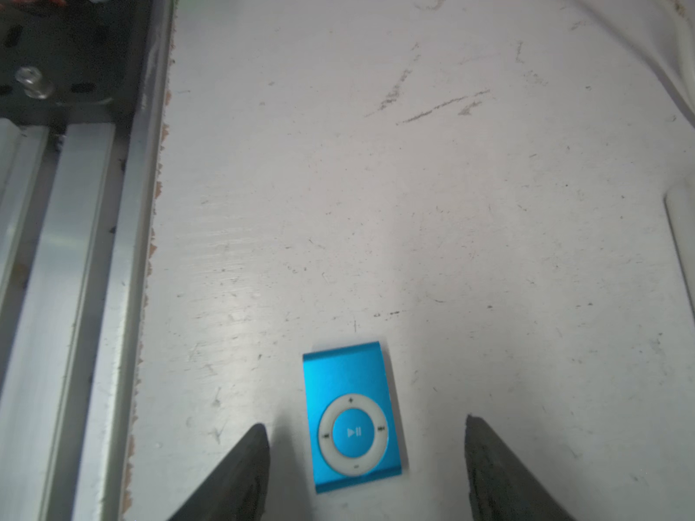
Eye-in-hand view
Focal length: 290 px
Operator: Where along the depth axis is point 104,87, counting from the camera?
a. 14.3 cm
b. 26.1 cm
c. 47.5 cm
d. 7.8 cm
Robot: a
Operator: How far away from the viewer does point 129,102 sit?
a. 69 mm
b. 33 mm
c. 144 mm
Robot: c
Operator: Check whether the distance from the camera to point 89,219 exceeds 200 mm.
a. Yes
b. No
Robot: b
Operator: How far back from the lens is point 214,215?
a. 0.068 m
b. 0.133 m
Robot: b
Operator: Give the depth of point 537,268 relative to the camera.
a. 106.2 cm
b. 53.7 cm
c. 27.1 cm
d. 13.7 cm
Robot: d
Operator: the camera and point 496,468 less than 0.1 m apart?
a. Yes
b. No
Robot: a
